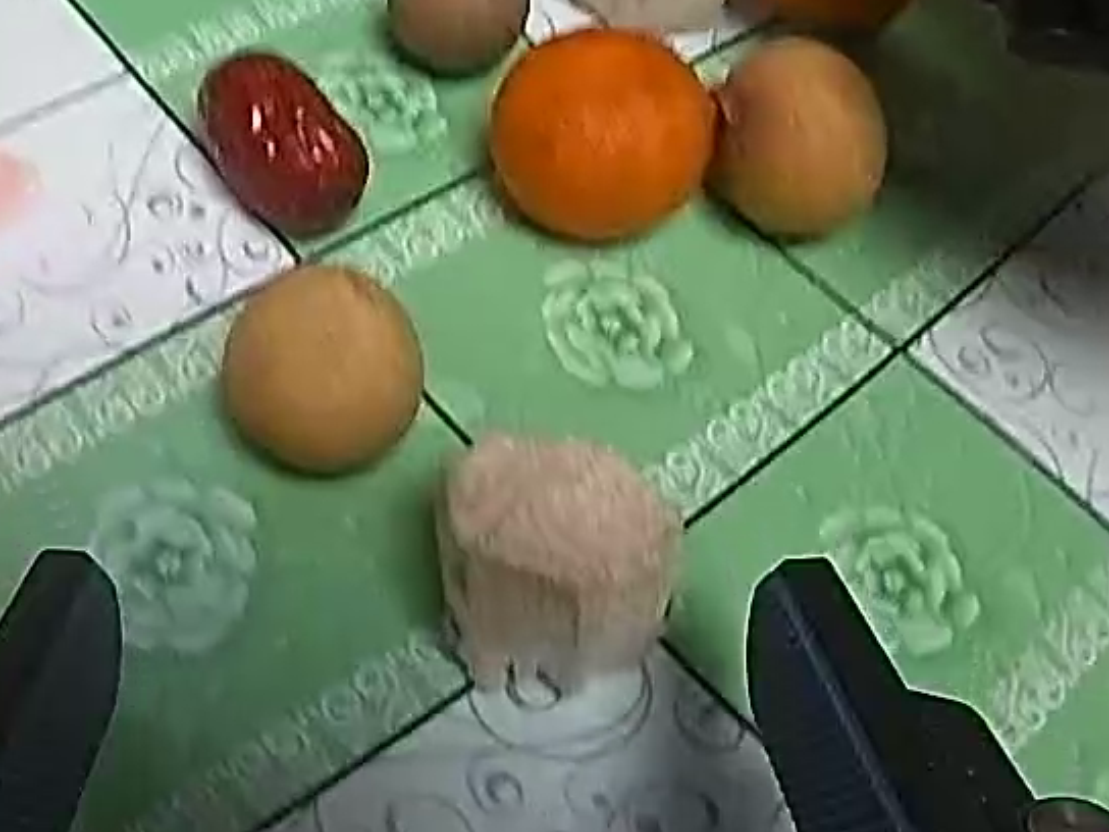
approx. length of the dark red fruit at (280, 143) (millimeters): 28
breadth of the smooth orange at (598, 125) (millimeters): 30
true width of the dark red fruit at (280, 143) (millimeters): 18
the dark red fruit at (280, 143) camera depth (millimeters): 163
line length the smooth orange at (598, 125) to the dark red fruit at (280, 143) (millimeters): 42
